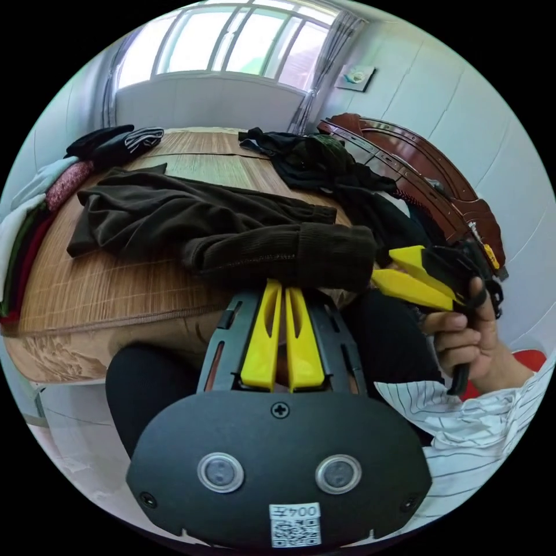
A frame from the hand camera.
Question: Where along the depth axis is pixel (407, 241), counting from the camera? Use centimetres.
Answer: about 51 centimetres

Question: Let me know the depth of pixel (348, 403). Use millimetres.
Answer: about 46 millimetres

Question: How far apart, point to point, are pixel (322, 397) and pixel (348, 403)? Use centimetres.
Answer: about 1 centimetre

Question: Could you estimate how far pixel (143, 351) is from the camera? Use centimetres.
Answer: about 19 centimetres

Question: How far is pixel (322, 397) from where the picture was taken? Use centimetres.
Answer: about 5 centimetres

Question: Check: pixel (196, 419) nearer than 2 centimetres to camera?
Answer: no

